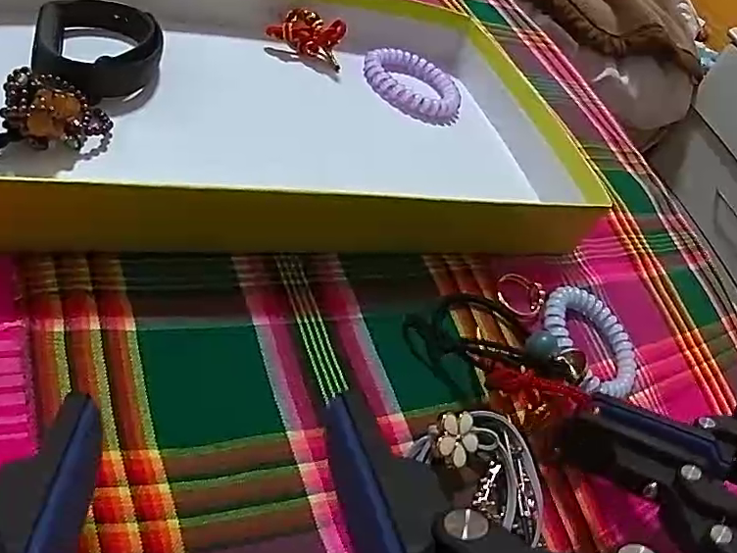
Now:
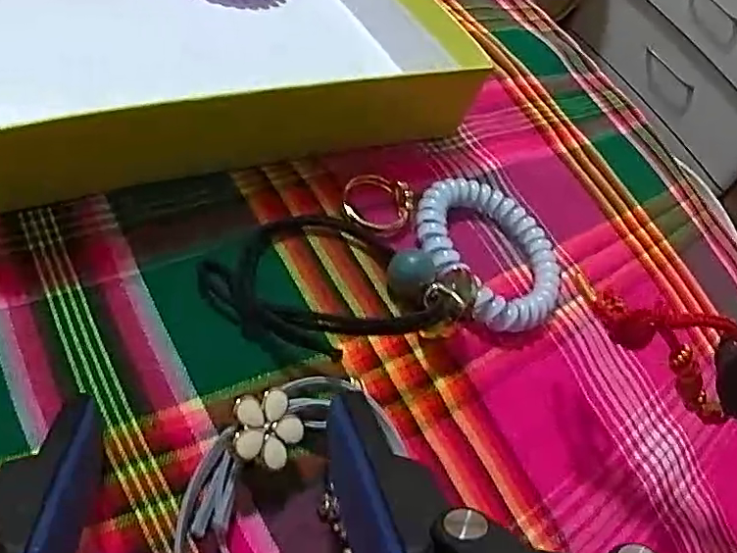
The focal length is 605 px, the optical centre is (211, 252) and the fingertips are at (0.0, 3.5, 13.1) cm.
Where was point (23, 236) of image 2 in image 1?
[278, 273]
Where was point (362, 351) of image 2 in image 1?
[504, 399]
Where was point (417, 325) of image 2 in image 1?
[542, 385]
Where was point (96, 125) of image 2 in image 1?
[333, 203]
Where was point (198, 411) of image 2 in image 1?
[401, 422]
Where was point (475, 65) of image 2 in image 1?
[597, 202]
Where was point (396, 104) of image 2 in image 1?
[536, 224]
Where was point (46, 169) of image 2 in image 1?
[294, 227]
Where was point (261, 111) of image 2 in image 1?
[446, 214]
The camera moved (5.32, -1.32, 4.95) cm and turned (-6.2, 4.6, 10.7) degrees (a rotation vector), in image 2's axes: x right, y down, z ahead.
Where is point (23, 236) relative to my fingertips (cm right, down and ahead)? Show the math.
Match in image 1: (278, 273)
Lens distortion: small
With the camera's turn undone = (278, 273) rotated by (6.2, -4.6, -10.7) degrees = (226, 200)
Parallax in x = 226 − 23 = 203 px
Pixels from centre = 226 − 211 = 15 px
Depth = (focal length × move right − pixels from centre × move ahead) / parallax = (605 × 5.32 − 15 × 4.95) / 203 = (3218.6 − 74.25) / 203 = 3144.35 / 203 = 15.5 cm
Right of the camera ≈ -5.0 cm
Down from the camera ≈ -0.4 cm
From the fingertips = (right, down, depth) − fingertips = (-5.0, -0.4, 15.5) − (0.0, 3.5, 13.1) = (-5.0, -3.9, 2.4) cm
If I closed now, would that point be between the fingertips? no
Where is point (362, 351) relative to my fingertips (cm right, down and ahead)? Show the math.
Match in image 1: (504, 399)
Lens distortion: too large to triangulate
Estimated depth ≈ 14.8 cm
Right of the camera = (x − centre x) × depth / focal length = (362 − 211) × 14.8 / 605 = 3.7 cm
Down from the camera = (y − centre y) × depth / focal length = (351 − 252) × 14.8 / 605 = 2.4 cm
From the fingertips = (right, down, depth) − fingertips = (3.7, 2.4, 14.8) − (0.0, 3.5, 13.1) = (3.7, -1.1, 1.7) cm
If I closed now, would that point be between the fingertips? no
